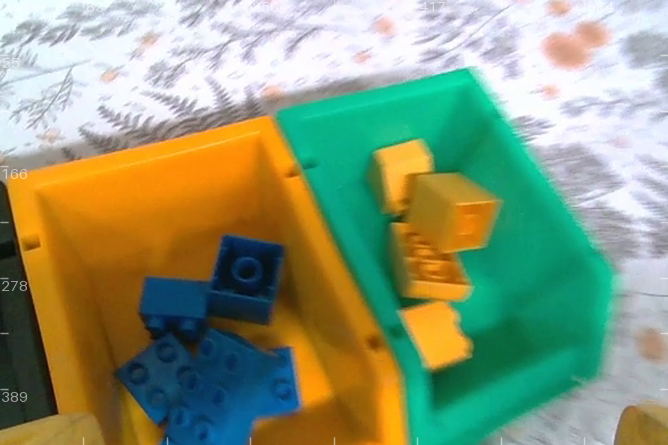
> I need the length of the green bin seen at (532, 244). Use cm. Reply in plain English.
It measures roughly 18.1cm.
